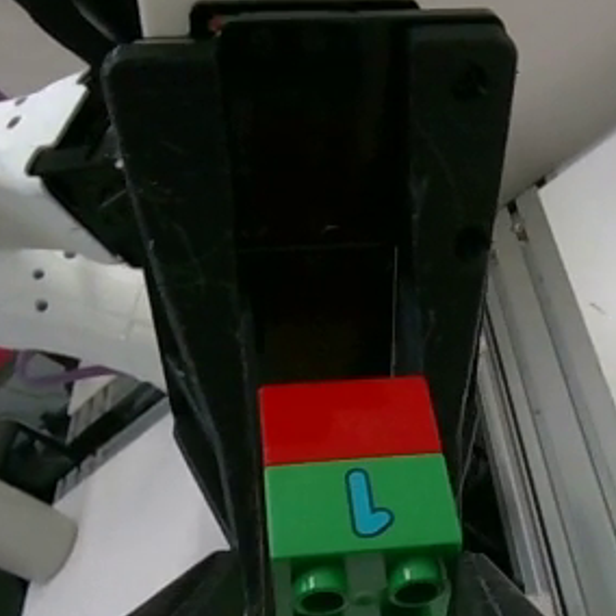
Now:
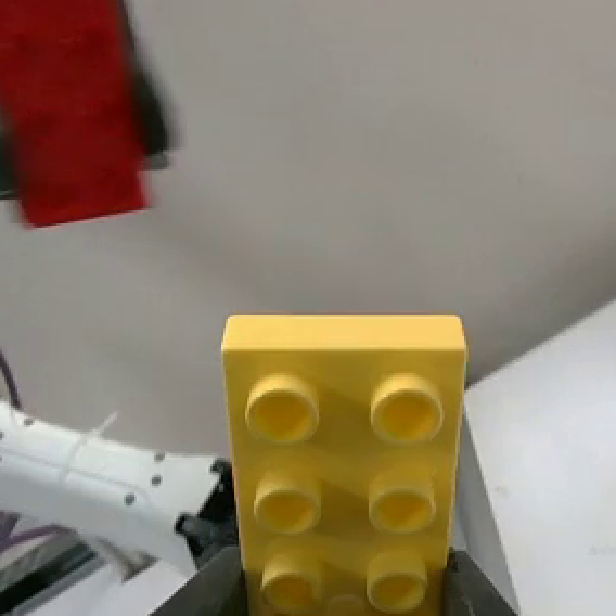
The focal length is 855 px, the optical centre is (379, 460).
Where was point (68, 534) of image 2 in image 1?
[131, 378]
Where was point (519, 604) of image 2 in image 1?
out of view
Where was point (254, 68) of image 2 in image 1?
out of view
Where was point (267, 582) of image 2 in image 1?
moved
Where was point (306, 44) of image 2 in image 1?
out of view
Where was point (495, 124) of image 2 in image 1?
out of view
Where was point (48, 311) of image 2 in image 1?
hidden
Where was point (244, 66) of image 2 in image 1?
out of view
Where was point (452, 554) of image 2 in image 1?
on the gripper
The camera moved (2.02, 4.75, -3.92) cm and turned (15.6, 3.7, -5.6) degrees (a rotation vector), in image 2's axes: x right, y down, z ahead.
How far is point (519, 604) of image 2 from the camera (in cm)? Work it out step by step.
Match in image 1: out of view, so can't triangulate
Depth ≈ 52.5 cm
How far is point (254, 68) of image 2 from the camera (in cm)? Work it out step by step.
Match in image 1: out of view, so can't triangulate
Depth ≈ 65.4 cm
